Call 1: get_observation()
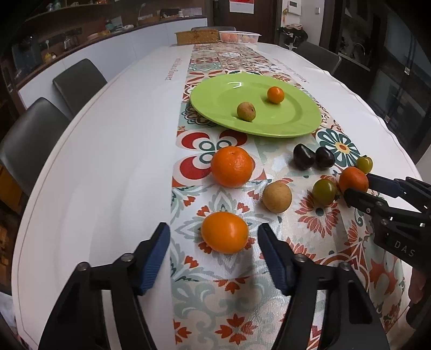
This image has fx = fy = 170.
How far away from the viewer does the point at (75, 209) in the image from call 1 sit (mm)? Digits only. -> 152
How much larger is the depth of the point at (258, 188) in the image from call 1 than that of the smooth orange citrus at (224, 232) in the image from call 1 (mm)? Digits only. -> 49
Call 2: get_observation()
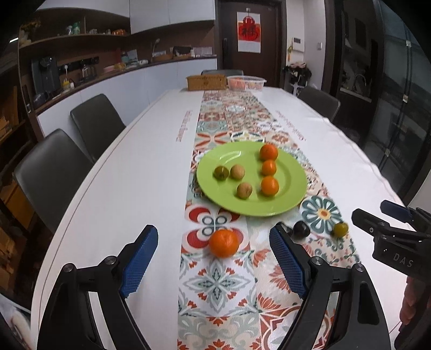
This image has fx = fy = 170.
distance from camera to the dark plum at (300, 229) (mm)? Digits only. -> 215
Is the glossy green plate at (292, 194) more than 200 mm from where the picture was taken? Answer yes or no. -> Yes
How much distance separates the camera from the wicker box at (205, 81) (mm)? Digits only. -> 929
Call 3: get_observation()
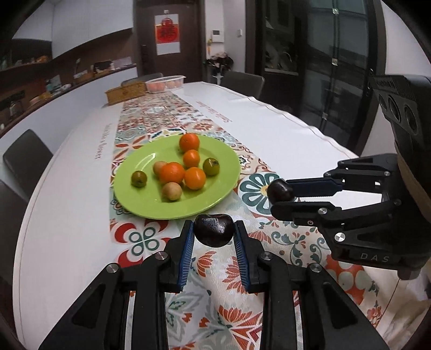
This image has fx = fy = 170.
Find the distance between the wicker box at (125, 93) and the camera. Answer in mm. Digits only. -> 807
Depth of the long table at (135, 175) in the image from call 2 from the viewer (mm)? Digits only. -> 352
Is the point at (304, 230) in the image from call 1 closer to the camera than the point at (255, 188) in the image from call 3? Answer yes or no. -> Yes
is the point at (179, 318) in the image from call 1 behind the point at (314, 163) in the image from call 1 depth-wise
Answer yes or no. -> No
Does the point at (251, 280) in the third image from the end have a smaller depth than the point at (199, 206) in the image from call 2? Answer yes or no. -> Yes
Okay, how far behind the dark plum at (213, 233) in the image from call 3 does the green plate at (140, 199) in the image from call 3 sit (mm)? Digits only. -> 116
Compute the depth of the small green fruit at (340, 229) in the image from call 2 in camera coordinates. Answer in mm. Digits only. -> 204
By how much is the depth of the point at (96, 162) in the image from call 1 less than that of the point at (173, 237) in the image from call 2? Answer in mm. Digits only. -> 44
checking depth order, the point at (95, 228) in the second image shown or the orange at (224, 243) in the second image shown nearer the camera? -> orange at (224, 243) in the second image shown
